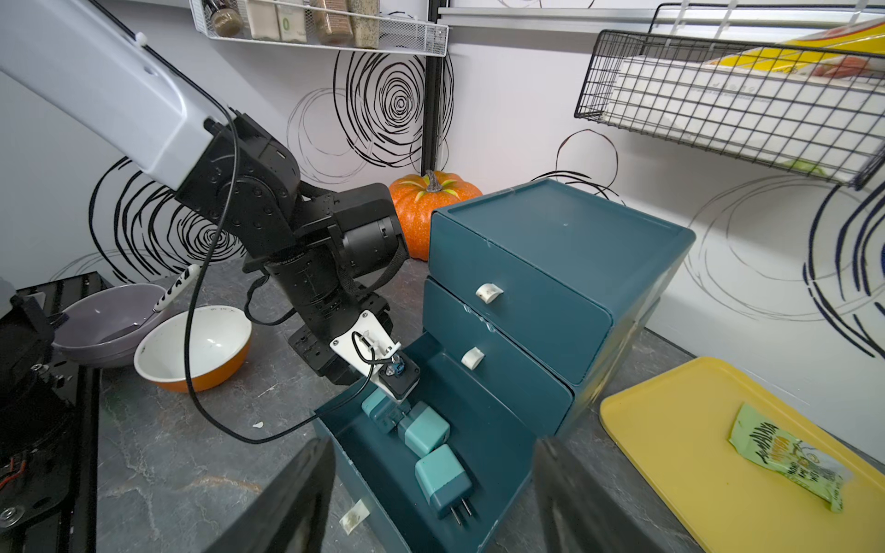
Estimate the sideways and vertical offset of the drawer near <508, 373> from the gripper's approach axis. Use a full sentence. To center the drawer near <508, 373> on the tool axis, the gripper moves 2.7 inches right and 4.8 inches down.
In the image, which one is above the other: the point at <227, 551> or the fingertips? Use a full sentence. The fingertips appear above the point at <227, 551> in the image.
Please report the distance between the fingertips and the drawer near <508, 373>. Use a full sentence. The gap from the gripper tips to the drawer near <508, 373> is around 8.4 inches.
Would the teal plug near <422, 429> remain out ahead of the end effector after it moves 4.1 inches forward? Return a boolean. True
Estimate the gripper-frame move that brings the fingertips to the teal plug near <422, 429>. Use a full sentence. The fingertips will meet the teal plug near <422, 429> after a gripper-frame move of 0.5 inches left, 7.9 inches down and 6.6 inches forward.
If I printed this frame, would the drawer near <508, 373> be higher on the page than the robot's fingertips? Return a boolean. True.
